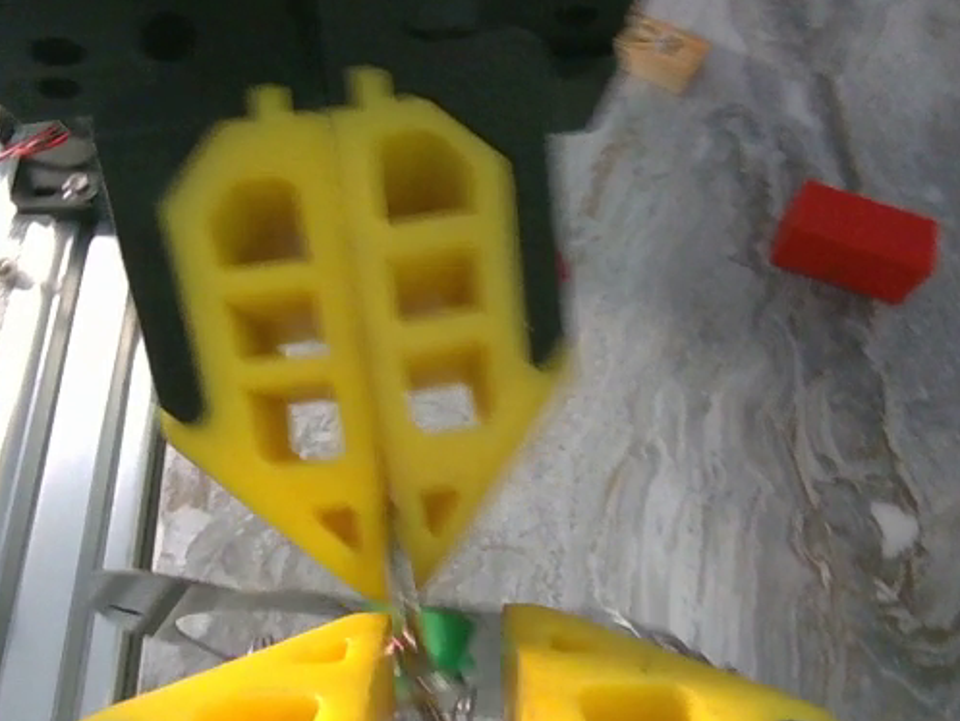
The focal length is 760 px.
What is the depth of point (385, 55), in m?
0.083
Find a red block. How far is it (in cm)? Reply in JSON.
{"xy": [860, 244], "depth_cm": 32.4}
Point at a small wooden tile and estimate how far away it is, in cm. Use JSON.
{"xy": [655, 51], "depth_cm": 39.6}
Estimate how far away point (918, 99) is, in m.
0.402
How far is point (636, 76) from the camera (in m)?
0.405
